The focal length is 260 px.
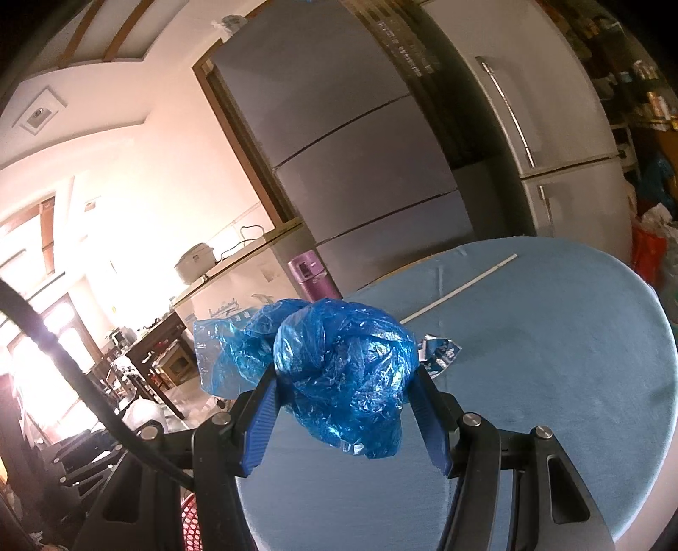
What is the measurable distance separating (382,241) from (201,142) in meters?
1.782

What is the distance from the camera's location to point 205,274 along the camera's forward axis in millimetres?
1313

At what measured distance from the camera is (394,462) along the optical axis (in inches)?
10.75

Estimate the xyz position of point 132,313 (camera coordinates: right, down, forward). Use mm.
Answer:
(-3376, 247, 3177)

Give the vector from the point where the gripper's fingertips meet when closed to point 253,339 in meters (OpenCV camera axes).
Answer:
(-0.052, -0.013, 0.011)

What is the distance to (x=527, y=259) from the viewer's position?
0.492 metres

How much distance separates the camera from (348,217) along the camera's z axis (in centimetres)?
87.9

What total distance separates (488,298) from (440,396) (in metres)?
0.454

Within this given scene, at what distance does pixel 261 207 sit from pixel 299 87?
1135mm

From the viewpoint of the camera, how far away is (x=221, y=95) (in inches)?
54.08

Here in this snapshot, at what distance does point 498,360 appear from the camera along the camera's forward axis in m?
0.326

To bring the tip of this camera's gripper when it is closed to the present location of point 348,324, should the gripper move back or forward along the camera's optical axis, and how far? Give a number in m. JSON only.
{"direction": "back", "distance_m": 0.026}

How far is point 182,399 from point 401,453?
2822 millimetres

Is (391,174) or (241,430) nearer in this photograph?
(241,430)

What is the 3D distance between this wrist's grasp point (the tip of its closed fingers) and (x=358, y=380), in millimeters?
35

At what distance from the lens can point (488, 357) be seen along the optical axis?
34.1cm

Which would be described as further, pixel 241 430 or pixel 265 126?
pixel 265 126

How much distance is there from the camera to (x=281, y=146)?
800 mm

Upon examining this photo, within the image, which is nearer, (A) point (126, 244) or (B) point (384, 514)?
(B) point (384, 514)

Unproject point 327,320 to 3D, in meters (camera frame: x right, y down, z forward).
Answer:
(-0.006, 0.009, 0.104)

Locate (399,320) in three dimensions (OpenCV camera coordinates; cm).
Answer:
(12.3, 4.8, 56.3)

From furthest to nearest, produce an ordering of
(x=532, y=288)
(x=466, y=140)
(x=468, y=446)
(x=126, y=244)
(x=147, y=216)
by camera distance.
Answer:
(x=126, y=244)
(x=147, y=216)
(x=466, y=140)
(x=532, y=288)
(x=468, y=446)

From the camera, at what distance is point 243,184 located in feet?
5.501

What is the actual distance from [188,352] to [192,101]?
291.1 cm

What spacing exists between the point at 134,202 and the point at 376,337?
3.302 m

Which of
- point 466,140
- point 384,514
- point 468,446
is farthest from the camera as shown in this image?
point 466,140

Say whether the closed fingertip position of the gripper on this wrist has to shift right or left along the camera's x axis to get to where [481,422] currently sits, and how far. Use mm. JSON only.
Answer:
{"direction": "right", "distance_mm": 43}
